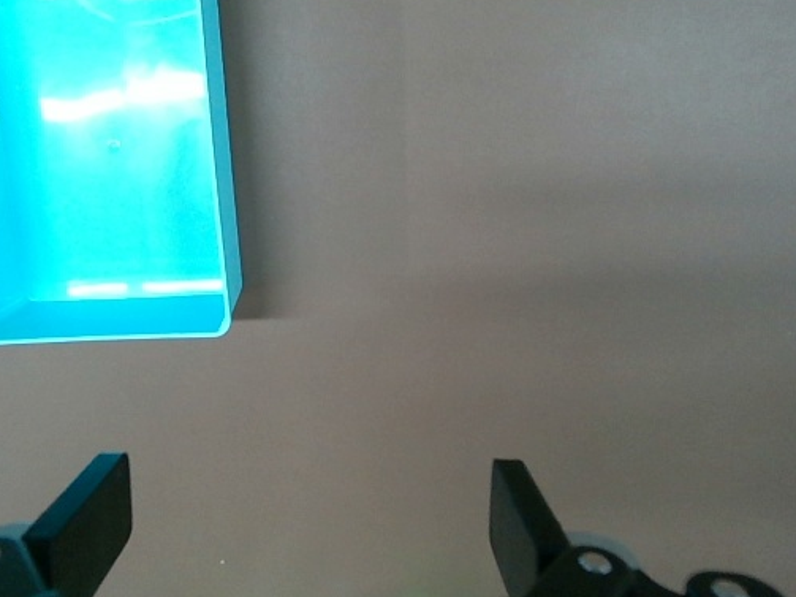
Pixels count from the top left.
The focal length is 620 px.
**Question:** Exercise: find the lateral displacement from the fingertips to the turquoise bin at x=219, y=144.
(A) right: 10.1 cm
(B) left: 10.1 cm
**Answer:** B

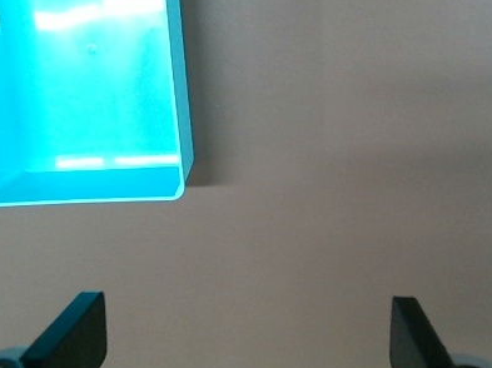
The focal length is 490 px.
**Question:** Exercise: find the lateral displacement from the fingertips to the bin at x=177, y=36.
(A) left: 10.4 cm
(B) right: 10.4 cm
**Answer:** A

